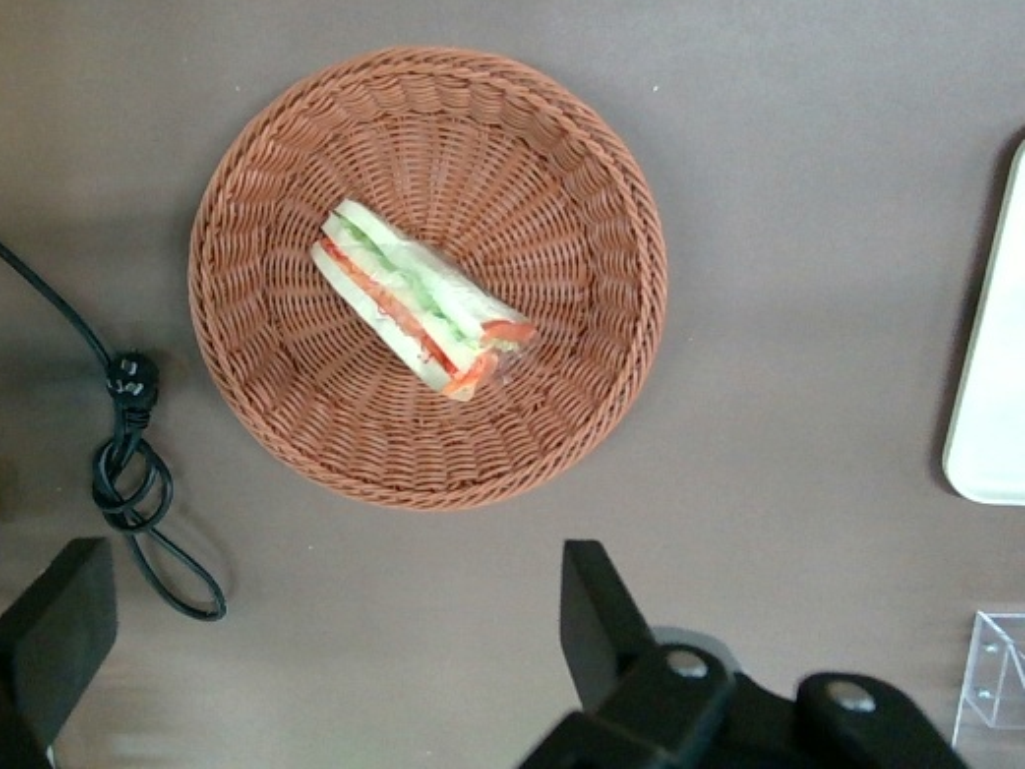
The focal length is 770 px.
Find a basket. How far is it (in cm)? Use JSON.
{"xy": [477, 154], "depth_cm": 48.1}
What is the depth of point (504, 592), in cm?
58.5
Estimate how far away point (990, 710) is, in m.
0.579
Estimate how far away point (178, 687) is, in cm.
63.1
